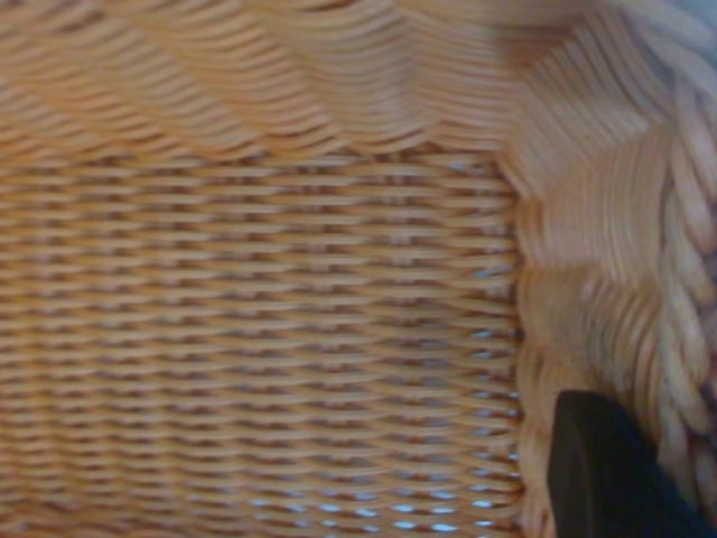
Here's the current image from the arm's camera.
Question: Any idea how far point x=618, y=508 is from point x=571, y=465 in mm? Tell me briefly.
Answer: Roughly 20 mm.

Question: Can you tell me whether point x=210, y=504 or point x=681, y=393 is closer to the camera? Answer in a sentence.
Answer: Point x=681, y=393 is nearer.

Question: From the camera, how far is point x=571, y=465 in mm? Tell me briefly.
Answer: Roughly 108 mm from the viewpoint.

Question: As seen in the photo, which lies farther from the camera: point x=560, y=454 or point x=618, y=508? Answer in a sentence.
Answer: The more distant is point x=560, y=454.

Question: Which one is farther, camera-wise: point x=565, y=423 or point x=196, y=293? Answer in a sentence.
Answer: My answer is point x=196, y=293.

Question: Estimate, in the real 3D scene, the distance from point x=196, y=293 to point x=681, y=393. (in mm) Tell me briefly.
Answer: roughly 146 mm

